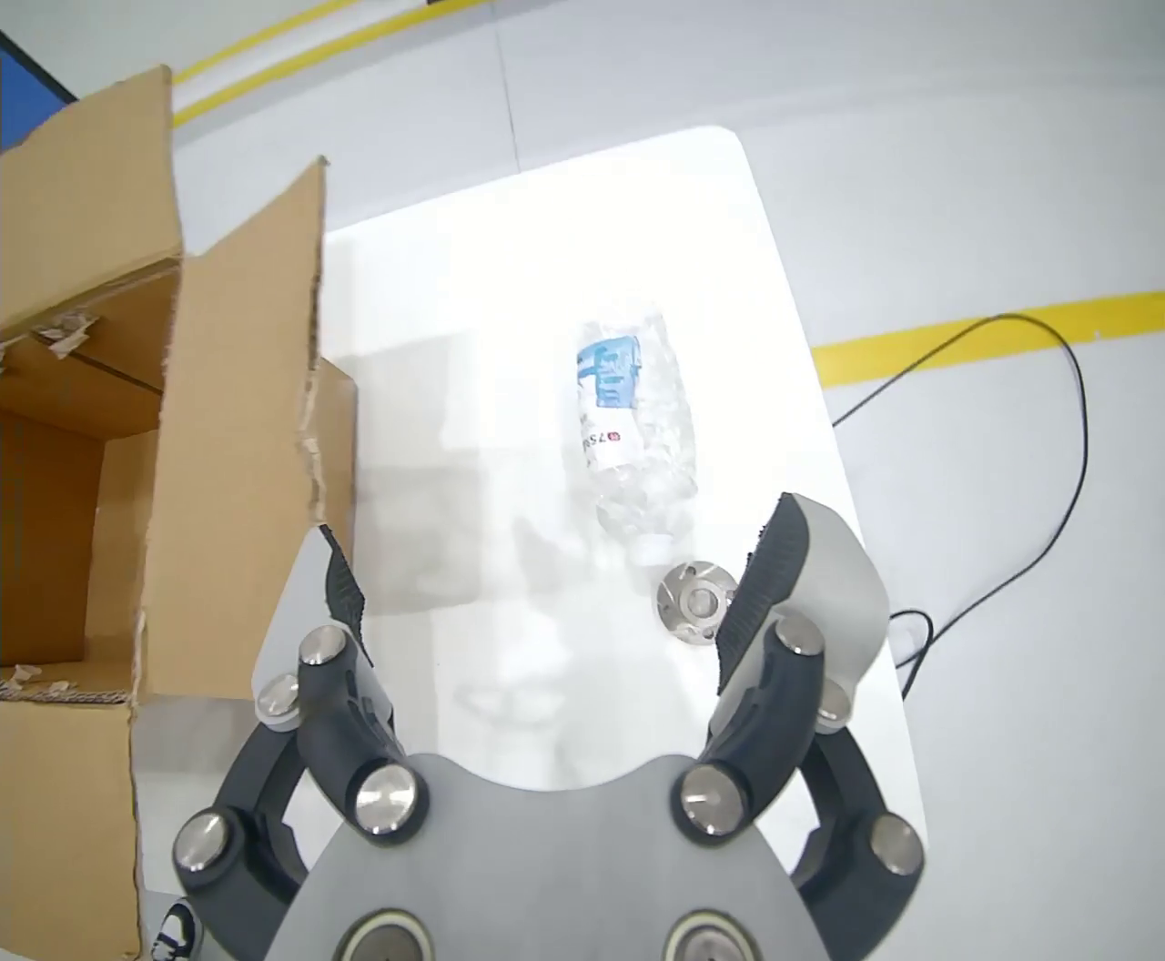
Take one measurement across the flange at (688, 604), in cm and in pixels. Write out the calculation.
Physical span ≈ 5.6 cm
Edges: (674, 636), (709, 562)
Span in pixels = √((709 - 674)² + (636 - 562)²) = 82 px
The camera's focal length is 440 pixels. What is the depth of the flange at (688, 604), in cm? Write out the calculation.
Distance from the camera = focal length · physical span / span in pixels = 440 · 5.6 / 82 = 30.0 cm
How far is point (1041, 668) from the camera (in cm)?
73.2
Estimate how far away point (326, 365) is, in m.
0.35
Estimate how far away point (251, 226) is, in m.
0.20
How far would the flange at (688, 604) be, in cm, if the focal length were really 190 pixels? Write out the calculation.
Distance from the camera = focal length · physical span / span in pixels = 190 · 5.6 / 82 = 13.0 cm
